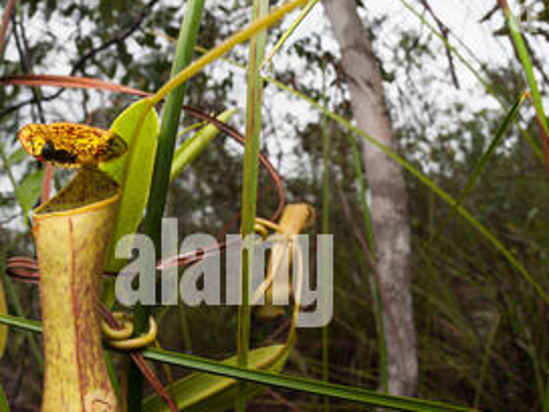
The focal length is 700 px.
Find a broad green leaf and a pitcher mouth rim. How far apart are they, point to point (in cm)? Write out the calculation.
Broad green leaf: pixel (132, 170), depth ≈ 31.0 cm
Pitcher mouth rim: pixel (77, 209), depth ≈ 30.6 cm
Difference in the image plane ≈ 2.9 cm
Depth difference = 31.0 − 30.6 = 0.4 cm
Total distance = √(difference in the image plane² + depth difference²) = √(2.9² + 0.4²) = 2.9 cm
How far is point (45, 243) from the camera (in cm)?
30.4
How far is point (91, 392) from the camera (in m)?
0.28
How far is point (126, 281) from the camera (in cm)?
35.4
